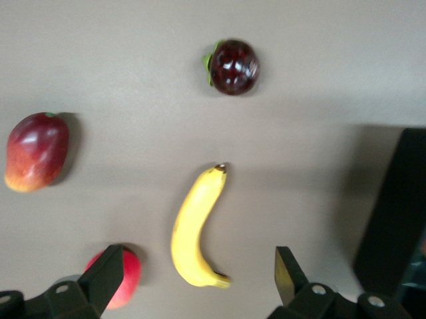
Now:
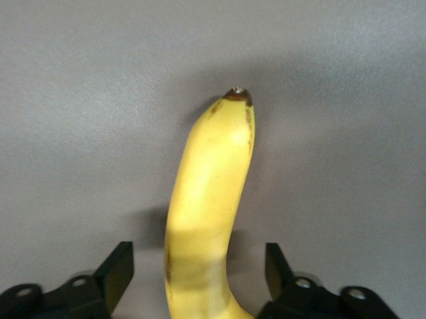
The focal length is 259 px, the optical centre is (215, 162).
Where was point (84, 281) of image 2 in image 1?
on the gripper
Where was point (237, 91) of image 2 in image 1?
[221, 165]
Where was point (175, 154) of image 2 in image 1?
[190, 181]
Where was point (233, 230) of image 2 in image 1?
[207, 219]
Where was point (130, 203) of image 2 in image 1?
[165, 196]
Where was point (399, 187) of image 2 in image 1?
[286, 219]
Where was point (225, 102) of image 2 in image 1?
[215, 170]
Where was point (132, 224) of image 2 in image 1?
[163, 206]
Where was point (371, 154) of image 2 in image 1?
[276, 202]
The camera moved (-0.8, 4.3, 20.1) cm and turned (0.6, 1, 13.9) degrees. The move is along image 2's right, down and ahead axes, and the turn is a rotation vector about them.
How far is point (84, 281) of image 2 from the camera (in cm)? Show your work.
Match in image 1: it moves with the camera, so can't triangulate
Depth ≈ 10.9 cm
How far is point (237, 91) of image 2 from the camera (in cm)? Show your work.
Match in image 1: (221, 165)
Lens distortion: small
Without the rotation = (221, 165) rotated by (-0.6, -1, -13.9) degrees = (217, 167)
Disparity in y = 167 - 91 = 76 px
Pixels from centre = 167 - 162 = 5 px
Depth = (focal length × move down - pixels from centre × move ahead) / disparity = (259 × 4.3 - 5 × 20.1) / 76 = (1113.7 - 100.5) / 76 = 1013.2 / 76 = 13.3 cm
